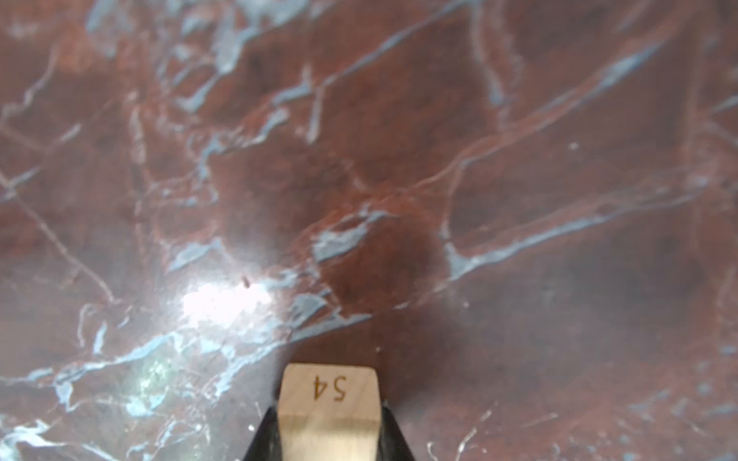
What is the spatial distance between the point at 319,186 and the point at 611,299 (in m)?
0.07

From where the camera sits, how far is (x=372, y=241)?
0.240 ft

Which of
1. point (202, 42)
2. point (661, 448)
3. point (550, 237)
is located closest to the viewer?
point (202, 42)

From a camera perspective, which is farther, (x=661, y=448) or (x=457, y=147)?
(x=661, y=448)

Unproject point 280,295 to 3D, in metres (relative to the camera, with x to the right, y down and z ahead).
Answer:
(-0.023, 0.015, 0.077)

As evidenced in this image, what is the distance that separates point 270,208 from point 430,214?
3.5cm

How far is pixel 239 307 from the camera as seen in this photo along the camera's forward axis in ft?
0.26

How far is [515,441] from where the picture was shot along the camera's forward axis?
0.10 m

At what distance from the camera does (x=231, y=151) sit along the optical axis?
0.06m

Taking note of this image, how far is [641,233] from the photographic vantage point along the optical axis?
0.08 metres

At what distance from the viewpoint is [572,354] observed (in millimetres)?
90

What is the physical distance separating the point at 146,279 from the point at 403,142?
2.70 inches

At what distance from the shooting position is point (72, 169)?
6.1cm

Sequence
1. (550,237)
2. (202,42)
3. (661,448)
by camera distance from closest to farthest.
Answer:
(202,42), (550,237), (661,448)

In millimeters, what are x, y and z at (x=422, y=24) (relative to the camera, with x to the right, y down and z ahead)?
(9, -33, 57)

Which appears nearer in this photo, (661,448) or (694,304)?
(694,304)

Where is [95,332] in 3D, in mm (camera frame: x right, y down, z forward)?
(-76, 27, 79)

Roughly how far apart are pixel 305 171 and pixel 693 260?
86 millimetres

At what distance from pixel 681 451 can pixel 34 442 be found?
20.9 cm

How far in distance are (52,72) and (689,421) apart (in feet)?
0.57

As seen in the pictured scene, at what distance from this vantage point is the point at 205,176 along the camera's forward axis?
0.06 metres

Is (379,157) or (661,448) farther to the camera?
(661,448)

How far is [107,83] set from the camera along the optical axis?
5.6 centimetres
